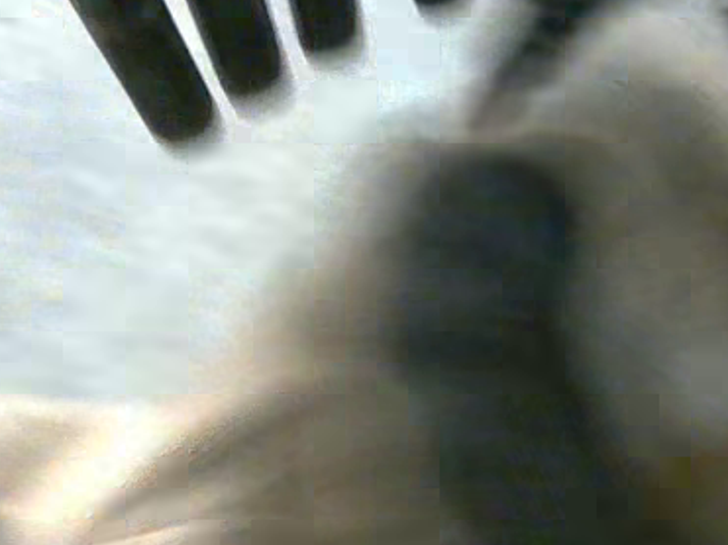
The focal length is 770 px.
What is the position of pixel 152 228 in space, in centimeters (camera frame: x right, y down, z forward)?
(-18.7, -4.0, 70.7)

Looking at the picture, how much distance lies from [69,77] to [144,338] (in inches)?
10.01

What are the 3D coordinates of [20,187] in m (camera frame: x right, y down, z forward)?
(-0.283, -0.071, 0.664)

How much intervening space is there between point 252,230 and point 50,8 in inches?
10.94

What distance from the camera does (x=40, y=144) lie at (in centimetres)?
68.7

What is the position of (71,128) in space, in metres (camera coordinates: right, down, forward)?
(-0.258, -0.129, 0.706)

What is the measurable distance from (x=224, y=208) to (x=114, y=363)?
18.3 centimetres

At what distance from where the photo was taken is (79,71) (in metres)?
0.73

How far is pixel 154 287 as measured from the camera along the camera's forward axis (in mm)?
687

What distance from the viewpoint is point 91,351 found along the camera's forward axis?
2.103 ft

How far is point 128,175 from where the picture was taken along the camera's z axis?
2.345ft

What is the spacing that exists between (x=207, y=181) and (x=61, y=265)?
6.25 inches

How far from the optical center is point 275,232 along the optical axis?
2.522 feet

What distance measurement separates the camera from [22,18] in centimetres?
72.2

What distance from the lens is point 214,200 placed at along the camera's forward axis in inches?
29.45

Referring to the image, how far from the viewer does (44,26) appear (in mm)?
729
